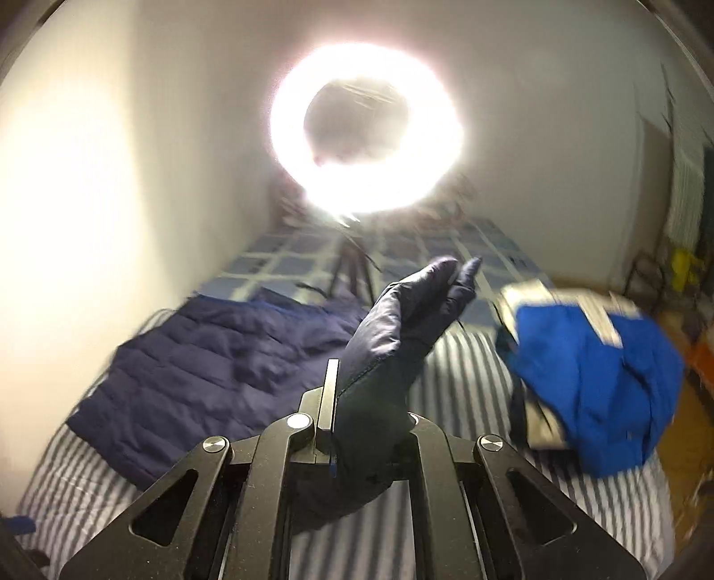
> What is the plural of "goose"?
The plural of "goose" is "geese".
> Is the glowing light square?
No, it's ring-shaped.
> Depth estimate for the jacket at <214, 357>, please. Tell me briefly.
The camera depth at the jacket at <214, 357> is 38.3 centimeters.
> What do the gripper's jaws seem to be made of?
They seem to be made of dark metal.
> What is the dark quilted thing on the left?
It looks like a navy puffer jacket.
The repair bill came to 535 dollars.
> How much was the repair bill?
The repair bill was 535 dollars.
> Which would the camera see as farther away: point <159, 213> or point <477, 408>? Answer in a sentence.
Of point <159, 213> and point <477, 408>, the more remote from the camera is point <159, 213>.
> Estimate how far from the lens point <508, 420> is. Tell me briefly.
Along the camera's viewing axis, point <508, 420> is 28.5 centimeters out.
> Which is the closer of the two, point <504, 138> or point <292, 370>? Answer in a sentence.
Of point <504, 138> and point <292, 370>, the shallower in depth is point <292, 370>.
